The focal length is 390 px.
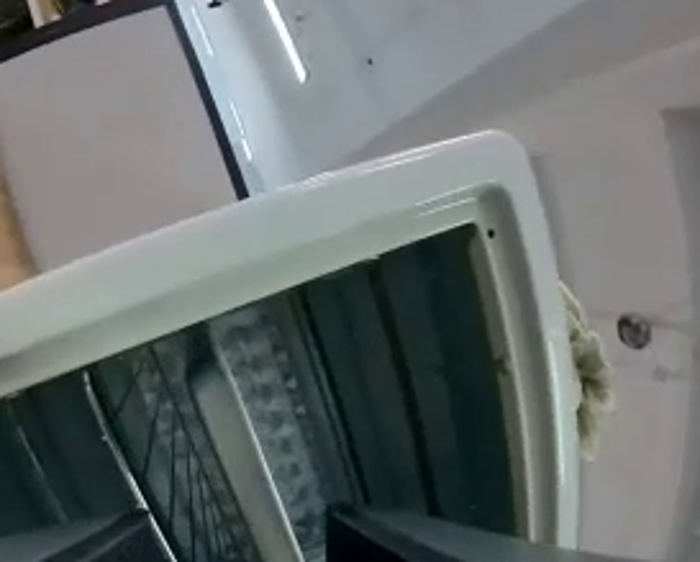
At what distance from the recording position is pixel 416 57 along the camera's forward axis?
11.207 feet

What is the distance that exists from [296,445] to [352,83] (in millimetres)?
4530

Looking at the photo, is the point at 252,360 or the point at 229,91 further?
the point at 229,91

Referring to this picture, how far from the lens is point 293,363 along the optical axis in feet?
1.144

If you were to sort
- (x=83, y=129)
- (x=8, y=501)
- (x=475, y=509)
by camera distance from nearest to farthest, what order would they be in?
(x=8, y=501)
(x=475, y=509)
(x=83, y=129)

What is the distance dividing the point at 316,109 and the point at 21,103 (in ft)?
15.907

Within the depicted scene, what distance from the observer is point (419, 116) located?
3705 millimetres

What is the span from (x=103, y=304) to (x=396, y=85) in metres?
4.204

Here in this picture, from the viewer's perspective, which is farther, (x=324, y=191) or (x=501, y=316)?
(x=501, y=316)

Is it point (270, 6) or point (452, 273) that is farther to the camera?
point (270, 6)

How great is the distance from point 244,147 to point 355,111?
54.16 inches

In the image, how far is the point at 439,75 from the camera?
10.935 feet

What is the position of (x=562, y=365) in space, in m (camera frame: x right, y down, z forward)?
(0.082, 0.030, 0.144)

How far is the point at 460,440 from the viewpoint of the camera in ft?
0.579

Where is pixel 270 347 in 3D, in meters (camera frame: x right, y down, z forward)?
(-0.071, 0.060, 0.341)

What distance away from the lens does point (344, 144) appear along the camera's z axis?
465.5 centimetres

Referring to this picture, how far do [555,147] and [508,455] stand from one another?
10.380 feet

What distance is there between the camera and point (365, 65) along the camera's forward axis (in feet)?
12.948

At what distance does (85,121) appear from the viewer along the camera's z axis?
33.0 centimetres

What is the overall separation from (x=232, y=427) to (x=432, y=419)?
10.3 cm

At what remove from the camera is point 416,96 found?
11.923 ft

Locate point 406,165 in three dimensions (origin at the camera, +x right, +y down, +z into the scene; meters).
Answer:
(0.018, -0.035, 0.118)

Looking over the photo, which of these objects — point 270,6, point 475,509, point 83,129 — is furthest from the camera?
point 270,6
